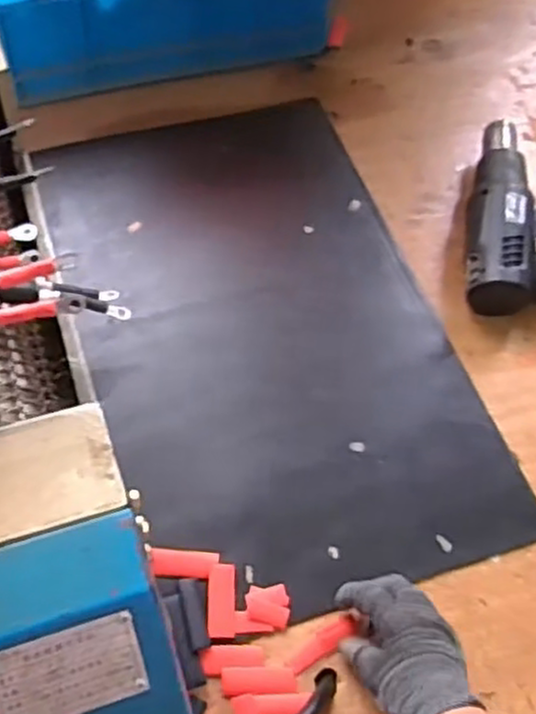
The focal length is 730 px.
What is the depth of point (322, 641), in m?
0.612
